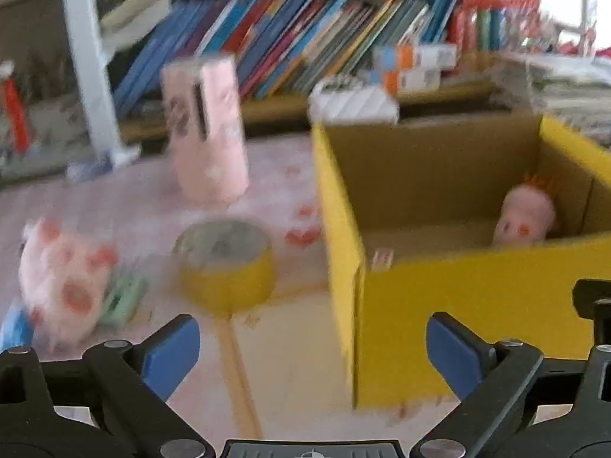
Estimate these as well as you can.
To move the cardboard box at pixel (413, 196) away from the middle of the image, do I slide it left or right?
right
A cursor meant for the yellow tape roll was placed on the pink pig plush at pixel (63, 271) by mistake. Which direction, as seen in this photo, corrects it: left or right?
right
Would panning the wrist camera slightly right bring the pink pig plush nearer the image centre?
no
Compared with panning right, does panning the camera left carry less or more chance of the cardboard box at pixel (413, 196) blocking the middle of the view?
less
